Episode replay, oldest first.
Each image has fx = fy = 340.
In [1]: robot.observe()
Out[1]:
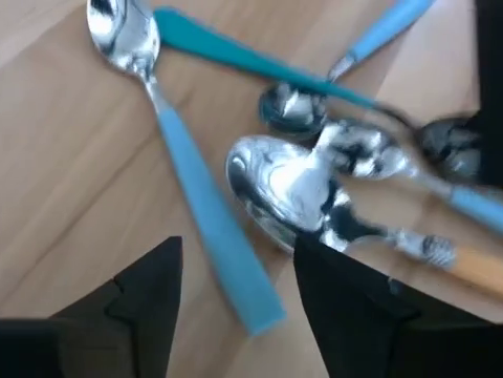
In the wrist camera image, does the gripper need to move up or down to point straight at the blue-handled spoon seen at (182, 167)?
Go up.
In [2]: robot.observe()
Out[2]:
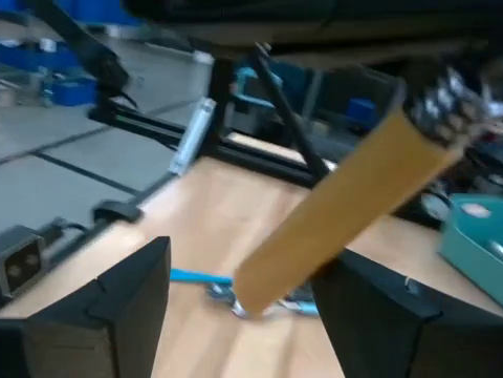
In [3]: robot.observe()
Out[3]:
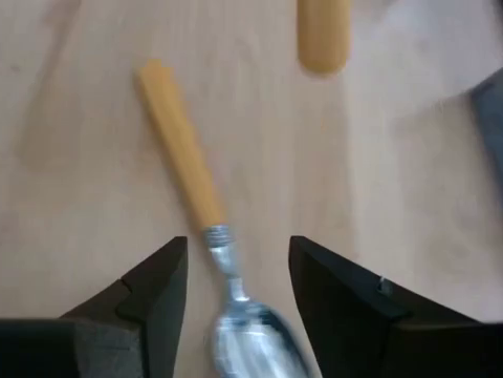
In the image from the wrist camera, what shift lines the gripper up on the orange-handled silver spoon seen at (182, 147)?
23 mm to the left and 16 mm up to line up with the orange-handled silver spoon seen at (182, 147).
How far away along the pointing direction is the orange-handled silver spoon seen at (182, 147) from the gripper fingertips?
Estimated 70 mm.
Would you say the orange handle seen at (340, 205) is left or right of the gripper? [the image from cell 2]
That's right.
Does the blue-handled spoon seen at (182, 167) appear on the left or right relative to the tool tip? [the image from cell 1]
Left, I think.
